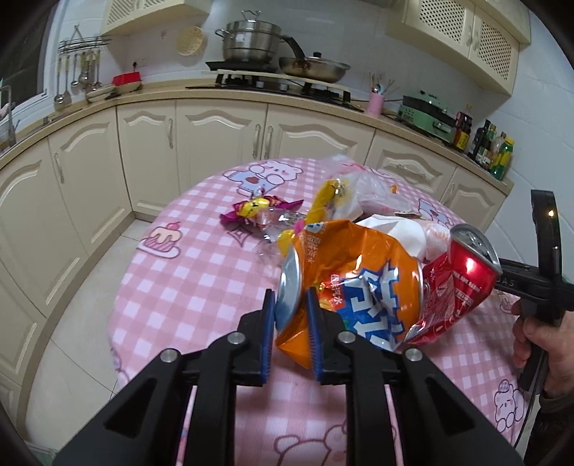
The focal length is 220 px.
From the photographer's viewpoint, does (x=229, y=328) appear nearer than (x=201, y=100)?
Yes

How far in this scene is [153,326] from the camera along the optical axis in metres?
0.126

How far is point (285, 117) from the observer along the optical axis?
71.7 centimetres

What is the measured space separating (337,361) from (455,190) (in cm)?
104.3

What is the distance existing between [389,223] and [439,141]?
0.951 meters

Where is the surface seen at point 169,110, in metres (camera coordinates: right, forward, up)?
(-0.509, 0.721, 0.553)

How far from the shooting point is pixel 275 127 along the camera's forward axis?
2.445ft

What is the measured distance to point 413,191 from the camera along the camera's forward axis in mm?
402

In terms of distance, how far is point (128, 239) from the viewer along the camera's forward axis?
104.6 cm

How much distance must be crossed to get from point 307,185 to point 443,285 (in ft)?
0.797

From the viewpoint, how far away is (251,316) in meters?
0.095

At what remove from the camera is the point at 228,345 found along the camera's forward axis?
7.3 cm

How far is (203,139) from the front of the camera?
80.3 cm

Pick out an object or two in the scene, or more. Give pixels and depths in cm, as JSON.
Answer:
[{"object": "orange can", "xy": [353, 287], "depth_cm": 12.8}, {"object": "candy wrapper", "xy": [255, 209], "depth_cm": 19.8}]

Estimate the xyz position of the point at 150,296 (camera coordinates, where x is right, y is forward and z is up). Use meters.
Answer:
(-0.108, 0.143, -0.044)

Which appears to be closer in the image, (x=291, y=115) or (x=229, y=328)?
(x=229, y=328)

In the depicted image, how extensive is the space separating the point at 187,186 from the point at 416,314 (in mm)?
1062

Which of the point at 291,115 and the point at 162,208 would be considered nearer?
the point at 291,115
